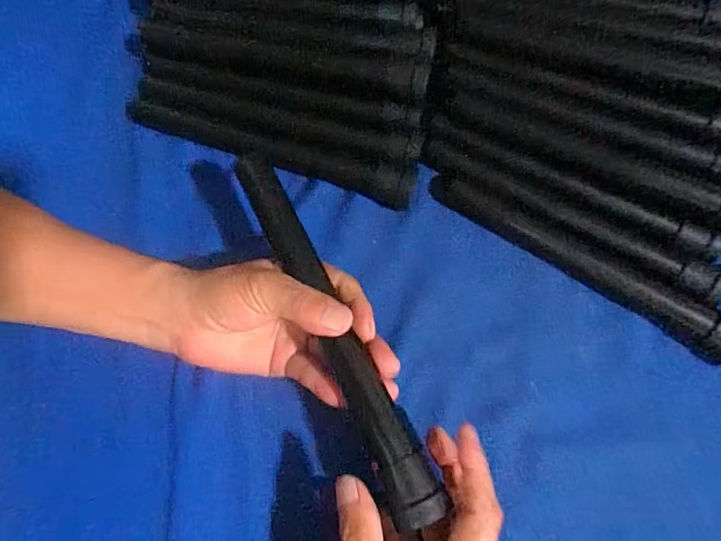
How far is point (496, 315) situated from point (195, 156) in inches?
11.15

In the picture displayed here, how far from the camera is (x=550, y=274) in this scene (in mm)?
385

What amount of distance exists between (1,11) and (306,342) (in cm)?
44.0

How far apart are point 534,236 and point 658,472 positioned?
7.40 inches

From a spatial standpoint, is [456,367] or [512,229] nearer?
[456,367]

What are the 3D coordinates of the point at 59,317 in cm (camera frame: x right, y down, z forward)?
(-20.3, 3.2, 31.5)

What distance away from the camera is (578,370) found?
0.359m

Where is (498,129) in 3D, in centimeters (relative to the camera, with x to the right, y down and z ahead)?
(11.5, -11.8, 40.4)

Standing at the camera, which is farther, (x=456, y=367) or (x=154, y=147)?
(x=154, y=147)

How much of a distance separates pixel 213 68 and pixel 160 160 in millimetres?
92

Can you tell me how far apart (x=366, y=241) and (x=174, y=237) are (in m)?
0.168

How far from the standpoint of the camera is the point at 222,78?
0.412 metres

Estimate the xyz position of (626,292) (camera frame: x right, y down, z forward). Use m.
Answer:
(0.203, 0.017, 0.375)

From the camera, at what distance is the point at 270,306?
0.281m

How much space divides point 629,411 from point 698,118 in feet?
0.756

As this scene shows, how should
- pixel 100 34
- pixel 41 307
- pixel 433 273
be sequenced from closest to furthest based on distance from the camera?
1. pixel 41 307
2. pixel 433 273
3. pixel 100 34

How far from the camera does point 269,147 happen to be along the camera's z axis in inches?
15.99

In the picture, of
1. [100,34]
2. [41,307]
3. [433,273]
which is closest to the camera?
[41,307]

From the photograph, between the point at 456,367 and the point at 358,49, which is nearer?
the point at 456,367

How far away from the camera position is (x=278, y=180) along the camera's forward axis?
40.1 cm

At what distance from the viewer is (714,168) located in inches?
14.60

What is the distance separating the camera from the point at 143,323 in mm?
309

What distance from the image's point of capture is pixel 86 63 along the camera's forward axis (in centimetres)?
43.2
